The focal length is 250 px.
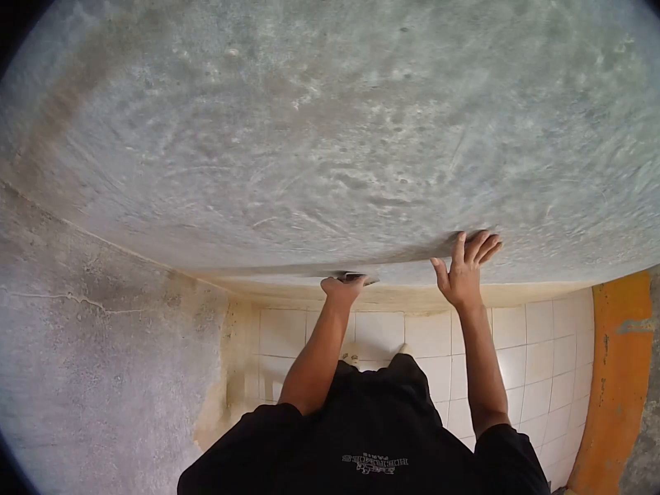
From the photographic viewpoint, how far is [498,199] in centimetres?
22.8

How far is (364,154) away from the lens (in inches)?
7.74

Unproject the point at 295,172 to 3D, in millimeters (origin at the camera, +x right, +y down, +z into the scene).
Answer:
(-32, -69, 229)

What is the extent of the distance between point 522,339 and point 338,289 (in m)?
1.627

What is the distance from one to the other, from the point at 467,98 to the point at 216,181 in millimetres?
241

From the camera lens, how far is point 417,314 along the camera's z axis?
149.1 centimetres

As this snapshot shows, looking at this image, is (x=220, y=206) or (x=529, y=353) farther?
(x=529, y=353)

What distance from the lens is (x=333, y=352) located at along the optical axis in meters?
0.477

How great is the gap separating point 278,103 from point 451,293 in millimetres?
386

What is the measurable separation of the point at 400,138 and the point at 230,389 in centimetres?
147.7

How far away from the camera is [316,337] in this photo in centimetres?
49.9

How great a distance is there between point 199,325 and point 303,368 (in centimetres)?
78.1

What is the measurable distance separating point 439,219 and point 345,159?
0.160 meters

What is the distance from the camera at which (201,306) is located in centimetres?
101.3

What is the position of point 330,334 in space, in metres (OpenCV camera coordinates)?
(0.000, 0.176, 0.499)

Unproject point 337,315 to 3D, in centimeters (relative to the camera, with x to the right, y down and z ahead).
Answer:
(1.5, 14.2, 52.0)

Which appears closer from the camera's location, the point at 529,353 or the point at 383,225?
the point at 383,225

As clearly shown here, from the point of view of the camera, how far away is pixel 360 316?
4.940 feet

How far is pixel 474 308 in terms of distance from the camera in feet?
1.250

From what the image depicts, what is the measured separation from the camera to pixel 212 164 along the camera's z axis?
216 millimetres
